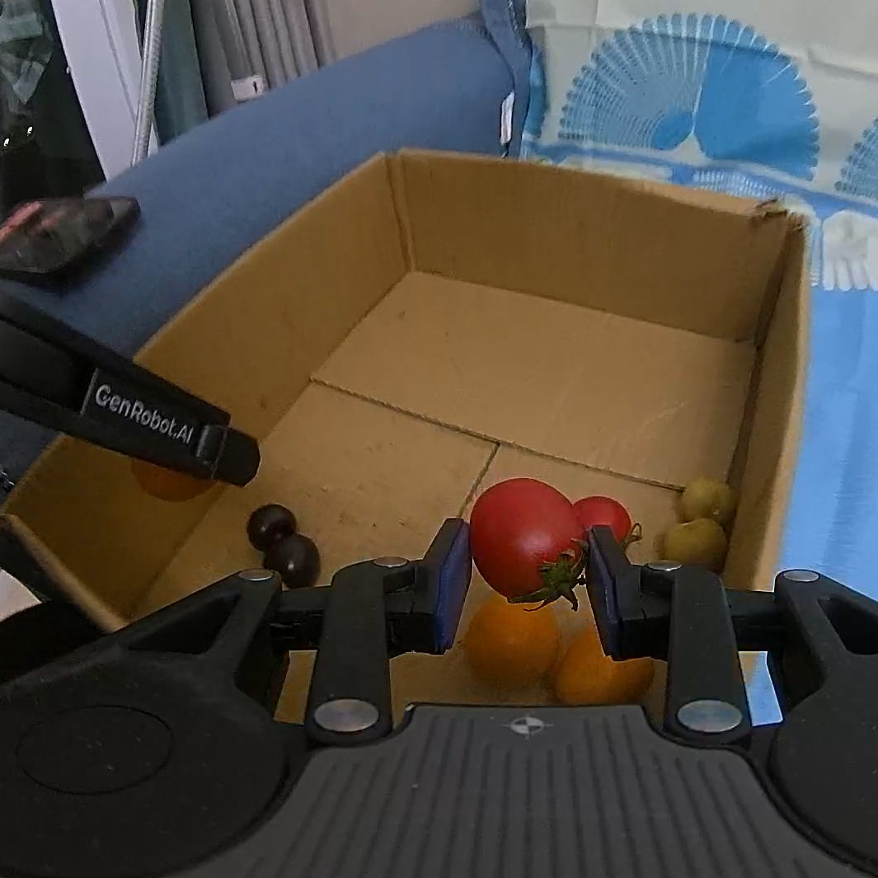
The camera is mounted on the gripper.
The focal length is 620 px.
For this image, determine the depth of the tomato at (528, 529). Measure in meters. -> 0.128
How distant is the box at (454, 325) from the tomato at (528, 529), in meters? -> 0.295
Estimate the tomato at (528, 529)'s real width, not how big it looks in the image. Measure in meters. -> 0.024
